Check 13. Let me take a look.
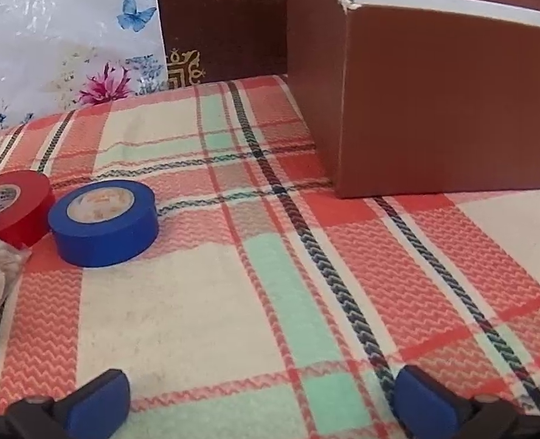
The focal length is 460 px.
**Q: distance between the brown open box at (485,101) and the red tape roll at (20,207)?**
~25.4 centimetres

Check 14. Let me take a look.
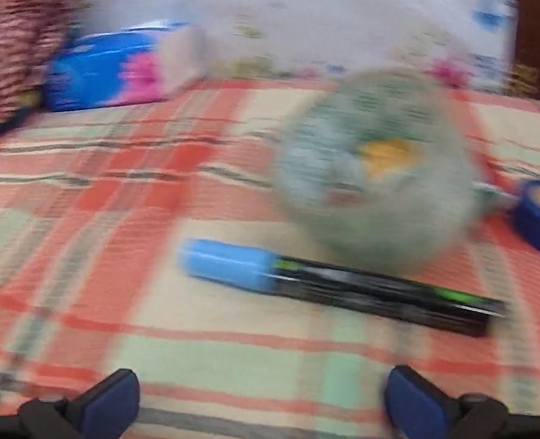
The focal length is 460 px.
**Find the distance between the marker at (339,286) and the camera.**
~18.0 centimetres

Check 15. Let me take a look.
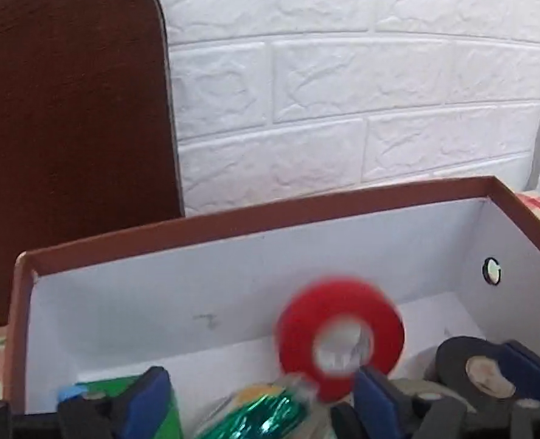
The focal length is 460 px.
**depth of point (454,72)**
~41.9 centimetres

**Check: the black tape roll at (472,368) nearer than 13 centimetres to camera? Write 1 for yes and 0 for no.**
0

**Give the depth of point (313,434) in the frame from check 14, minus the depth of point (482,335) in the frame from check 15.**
-15.9 centimetres

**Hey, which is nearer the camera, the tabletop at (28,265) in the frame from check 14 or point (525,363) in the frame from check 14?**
point (525,363) in the frame from check 14

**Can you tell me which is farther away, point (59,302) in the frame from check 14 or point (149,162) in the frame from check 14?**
point (149,162) in the frame from check 14

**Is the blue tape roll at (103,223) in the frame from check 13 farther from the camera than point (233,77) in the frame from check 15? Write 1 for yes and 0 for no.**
0

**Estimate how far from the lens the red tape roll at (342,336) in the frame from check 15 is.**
~23.6 centimetres

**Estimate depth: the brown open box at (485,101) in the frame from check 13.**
~21.3 centimetres

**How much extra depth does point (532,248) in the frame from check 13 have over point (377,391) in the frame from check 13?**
~6.5 centimetres

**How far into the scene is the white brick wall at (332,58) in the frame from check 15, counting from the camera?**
~35.8 centimetres

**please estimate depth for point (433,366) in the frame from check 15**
~24.6 centimetres

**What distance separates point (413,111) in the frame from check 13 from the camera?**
~21.6 centimetres

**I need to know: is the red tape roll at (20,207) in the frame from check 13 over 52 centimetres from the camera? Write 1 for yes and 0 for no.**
0

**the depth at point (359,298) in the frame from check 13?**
~18.1 centimetres

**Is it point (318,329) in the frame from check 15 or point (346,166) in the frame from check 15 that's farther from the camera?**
point (346,166) in the frame from check 15

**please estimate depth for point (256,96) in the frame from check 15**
~34.8 centimetres

